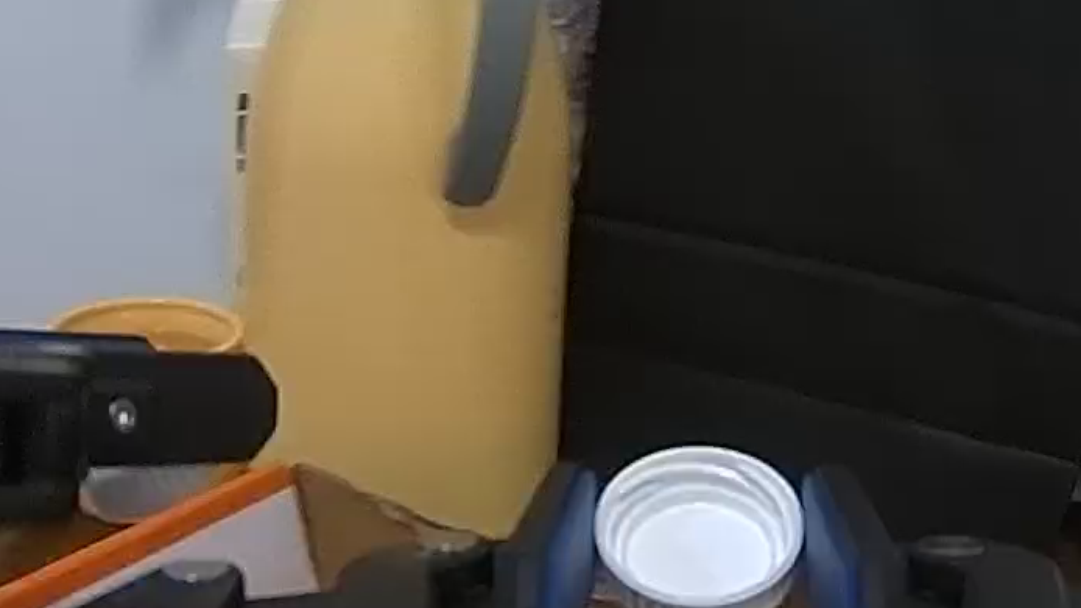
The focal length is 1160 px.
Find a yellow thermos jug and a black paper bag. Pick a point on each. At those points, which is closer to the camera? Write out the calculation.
Yellow thermos jug: pixel (404, 141), depth ≈ 41.7 cm
Black paper bag: pixel (871, 42), depth ≈ 49.1 cm
Comparison: 41.7 < 49.1
Answer: yellow thermos jug
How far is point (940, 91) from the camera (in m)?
0.479
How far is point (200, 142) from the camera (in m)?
0.803
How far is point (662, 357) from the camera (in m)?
0.547
